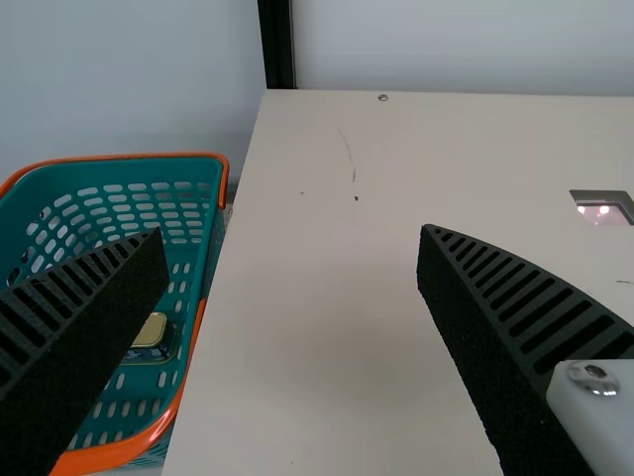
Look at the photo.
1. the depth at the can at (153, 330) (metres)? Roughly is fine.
0.50 m.
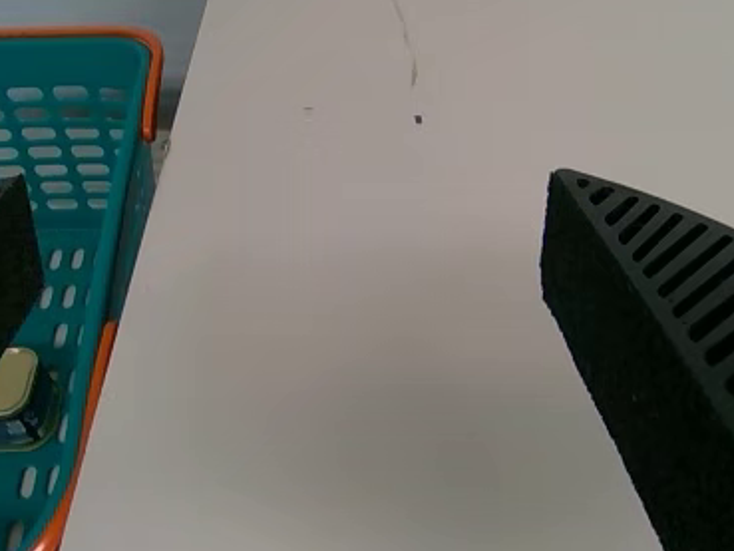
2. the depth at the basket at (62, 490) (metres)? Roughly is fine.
0.31 m.
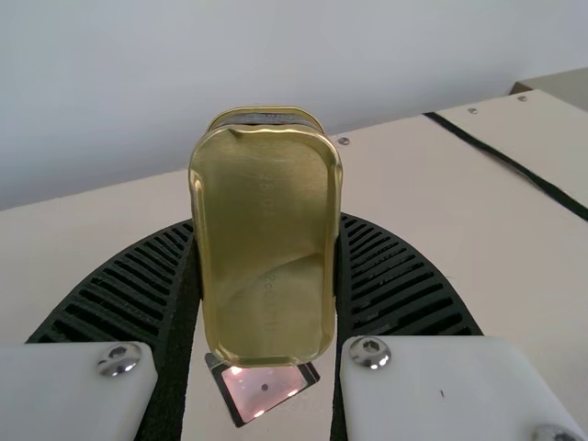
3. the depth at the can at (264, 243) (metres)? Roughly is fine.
0.11 m.
